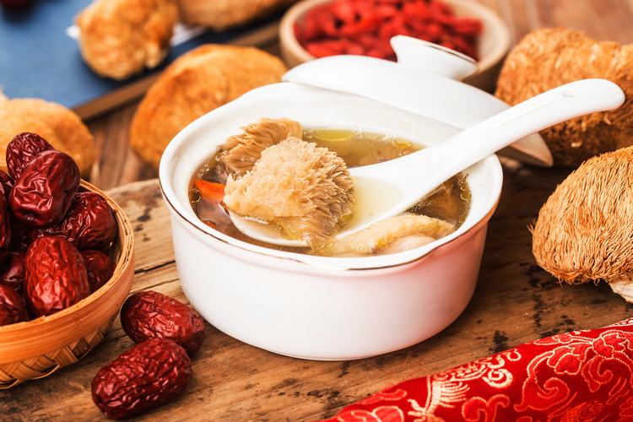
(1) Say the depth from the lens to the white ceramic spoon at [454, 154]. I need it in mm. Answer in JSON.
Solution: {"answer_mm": 433}
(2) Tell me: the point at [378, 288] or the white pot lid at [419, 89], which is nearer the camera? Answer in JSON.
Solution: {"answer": "point at [378, 288]"}
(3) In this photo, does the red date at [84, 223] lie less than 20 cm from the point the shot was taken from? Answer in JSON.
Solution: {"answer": false}
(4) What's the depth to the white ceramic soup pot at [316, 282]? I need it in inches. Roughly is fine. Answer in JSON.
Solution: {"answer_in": 15}
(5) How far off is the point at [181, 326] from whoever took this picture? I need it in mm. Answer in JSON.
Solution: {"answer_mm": 399}
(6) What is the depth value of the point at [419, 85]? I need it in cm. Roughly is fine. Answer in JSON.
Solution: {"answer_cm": 45}
